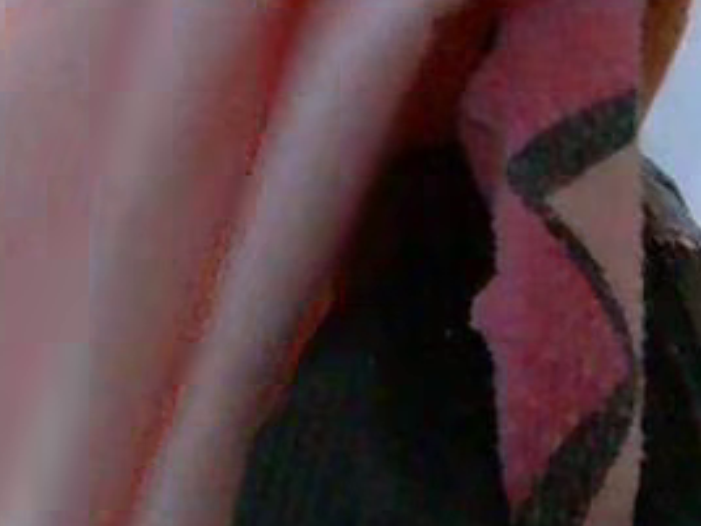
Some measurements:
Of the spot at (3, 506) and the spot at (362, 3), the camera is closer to the spot at (362, 3).
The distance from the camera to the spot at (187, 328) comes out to 8 cm.
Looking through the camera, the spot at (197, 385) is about 8 cm away.
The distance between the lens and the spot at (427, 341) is 7 cm.
